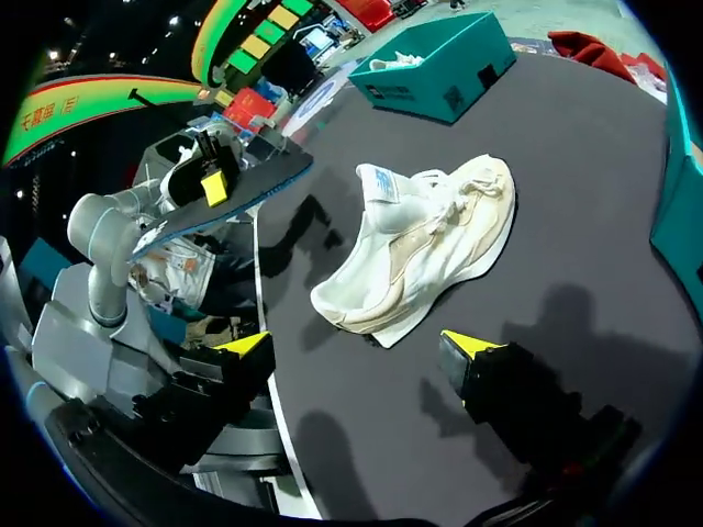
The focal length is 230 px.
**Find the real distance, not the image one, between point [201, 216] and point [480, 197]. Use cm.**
It comes to 29.1 cm.

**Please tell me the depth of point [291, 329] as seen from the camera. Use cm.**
Looks like 45.4 cm.

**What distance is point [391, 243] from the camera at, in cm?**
I'd say 21.0 cm.

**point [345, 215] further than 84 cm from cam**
no

